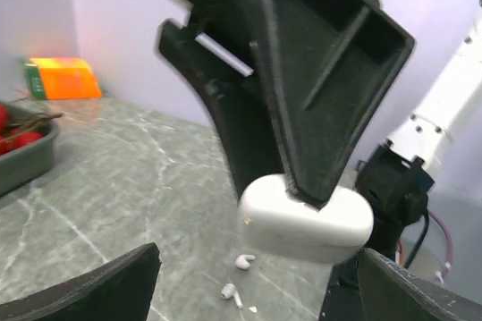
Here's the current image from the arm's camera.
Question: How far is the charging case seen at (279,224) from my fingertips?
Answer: About 0.033 meters

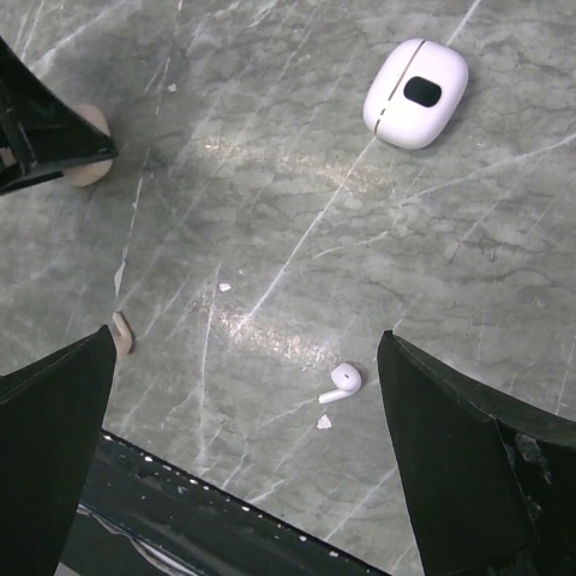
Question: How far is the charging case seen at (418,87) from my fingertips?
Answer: About 0.173 meters

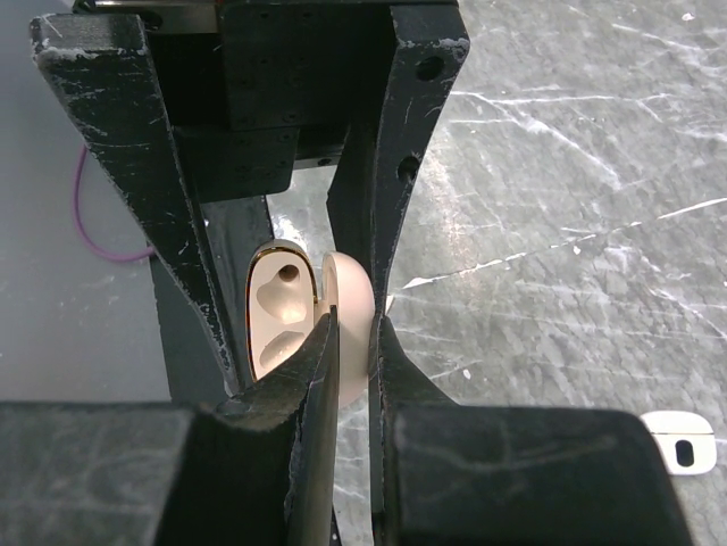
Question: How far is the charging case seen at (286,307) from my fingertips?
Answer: About 0.024 meters

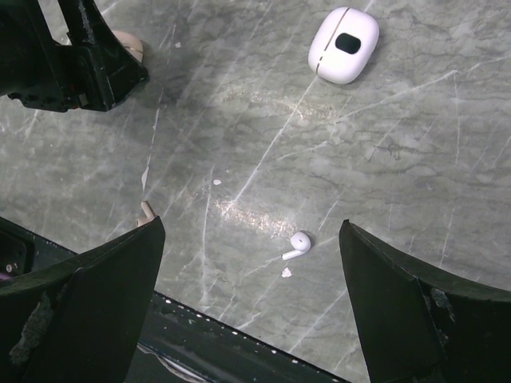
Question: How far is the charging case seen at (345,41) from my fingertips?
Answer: About 0.166 meters

